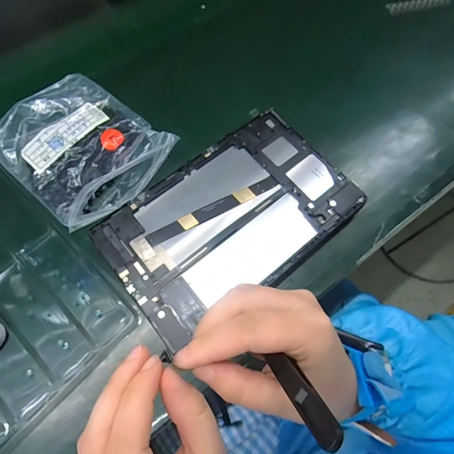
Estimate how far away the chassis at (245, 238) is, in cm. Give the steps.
Edge pixels: (127, 292), (325, 158)
True span ≈ 23.5 cm
Apparent span = √((325 − 127)² + (292 − 158)²) = 239 px
Focal length ≈ 320 px
Depth = focal length × true span ÷ apparent span = 320 × 23.5 ÷ 239 = 31.5 cm
